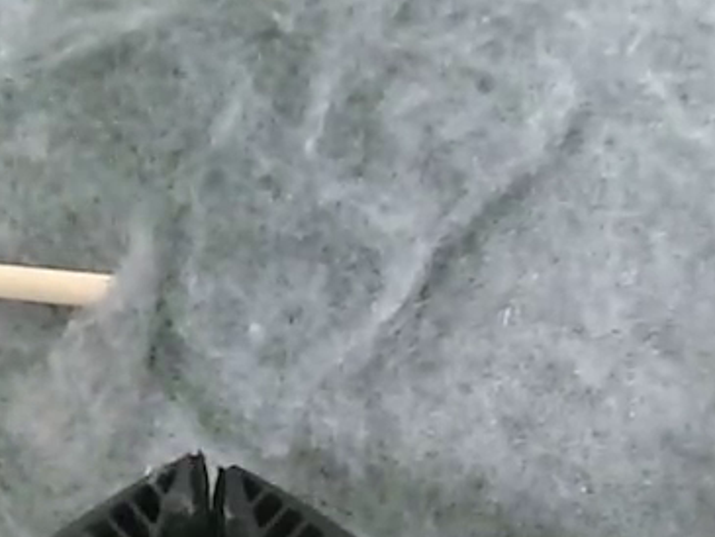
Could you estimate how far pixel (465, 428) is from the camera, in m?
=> 0.141m or so.
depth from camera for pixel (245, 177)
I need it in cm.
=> Roughly 15.2cm from the viewpoint.
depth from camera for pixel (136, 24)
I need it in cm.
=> About 16.0cm from the camera.
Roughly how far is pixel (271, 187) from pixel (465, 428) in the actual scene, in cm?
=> Around 5.1cm, point to point.
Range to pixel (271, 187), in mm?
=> Around 151mm.
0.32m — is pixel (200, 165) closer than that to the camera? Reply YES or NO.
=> YES
